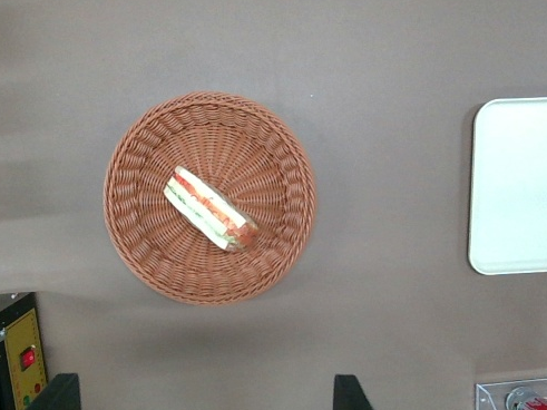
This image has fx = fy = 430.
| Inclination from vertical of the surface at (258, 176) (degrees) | 89 |
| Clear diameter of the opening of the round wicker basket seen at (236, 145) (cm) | 27.2 |
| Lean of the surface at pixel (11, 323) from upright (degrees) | 1 |
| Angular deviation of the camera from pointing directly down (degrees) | 7 |
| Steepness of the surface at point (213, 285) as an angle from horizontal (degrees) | 52 |
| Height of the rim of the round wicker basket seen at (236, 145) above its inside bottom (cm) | 4.3 |
